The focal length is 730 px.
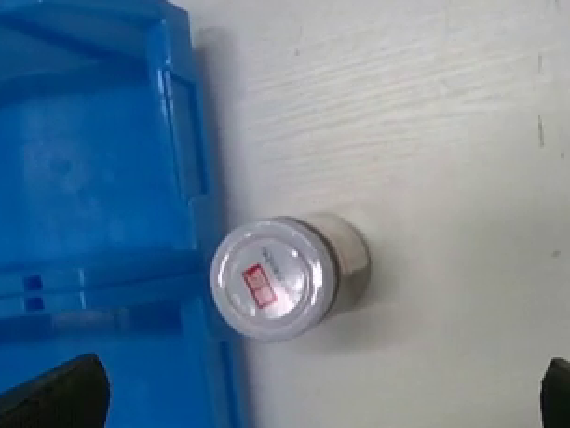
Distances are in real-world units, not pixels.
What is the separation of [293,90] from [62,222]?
0.181 metres

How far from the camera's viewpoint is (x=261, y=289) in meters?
0.357

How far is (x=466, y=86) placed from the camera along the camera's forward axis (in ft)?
1.367

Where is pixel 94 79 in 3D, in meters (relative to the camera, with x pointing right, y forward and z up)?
(-0.121, 0.490, 0.085)

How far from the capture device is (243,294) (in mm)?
361

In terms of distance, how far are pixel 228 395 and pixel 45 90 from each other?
9.21 inches

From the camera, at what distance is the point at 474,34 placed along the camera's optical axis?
41.5cm

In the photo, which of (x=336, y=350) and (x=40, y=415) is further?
(x=336, y=350)

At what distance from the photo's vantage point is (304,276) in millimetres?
350

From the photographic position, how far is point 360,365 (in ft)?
1.439

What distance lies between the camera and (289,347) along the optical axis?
1.487 feet

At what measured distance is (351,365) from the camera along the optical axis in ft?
1.445

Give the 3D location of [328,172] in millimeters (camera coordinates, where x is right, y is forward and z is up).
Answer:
(27, 444, 24)

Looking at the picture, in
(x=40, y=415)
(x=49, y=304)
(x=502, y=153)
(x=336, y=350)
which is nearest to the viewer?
(x=40, y=415)

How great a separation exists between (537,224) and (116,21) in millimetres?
256

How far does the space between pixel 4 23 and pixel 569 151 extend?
30.6 cm

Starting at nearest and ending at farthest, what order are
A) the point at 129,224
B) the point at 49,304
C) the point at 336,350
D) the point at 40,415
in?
1. the point at 40,415
2. the point at 49,304
3. the point at 336,350
4. the point at 129,224

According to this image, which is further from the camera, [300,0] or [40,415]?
[300,0]

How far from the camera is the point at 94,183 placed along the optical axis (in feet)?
1.621

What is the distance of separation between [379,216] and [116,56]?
7.56 inches

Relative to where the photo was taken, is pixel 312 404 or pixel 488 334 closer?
pixel 488 334

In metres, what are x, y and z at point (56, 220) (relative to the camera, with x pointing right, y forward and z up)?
(-0.151, 0.504, -0.006)

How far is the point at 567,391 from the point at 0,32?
0.374 metres
